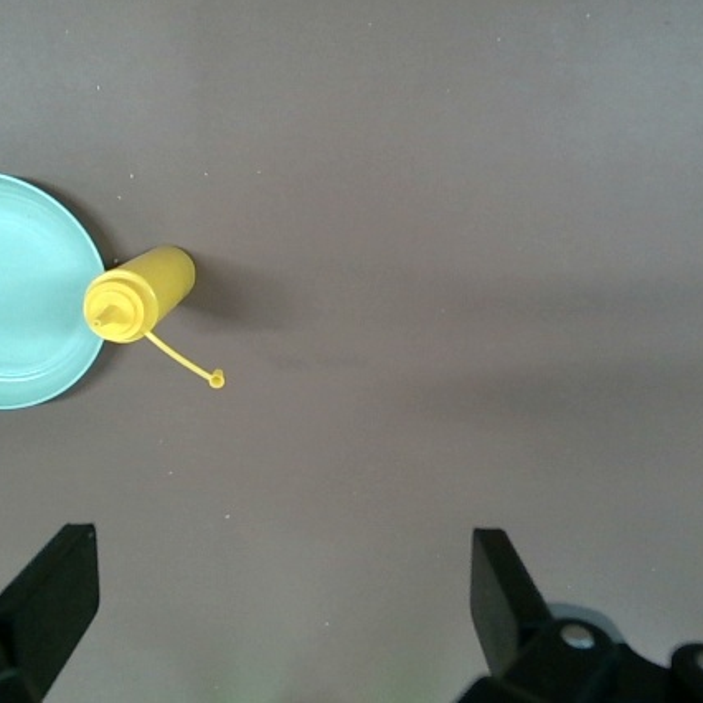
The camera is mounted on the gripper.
Which way to the yellow squeeze bottle from the tool tip, left or right? Format: JSON Answer: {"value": "left"}
I'd like to know the vertical offset, gripper frame, from my fingers' line to the yellow squeeze bottle. (Unit: cm) Format: JSON Use signs: + is down. Answer: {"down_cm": -3.9}
Given the gripper's current pointing direction, how far ahead of the fingertips is the yellow squeeze bottle (cm)? Format: JSON Answer: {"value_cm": 23.4}
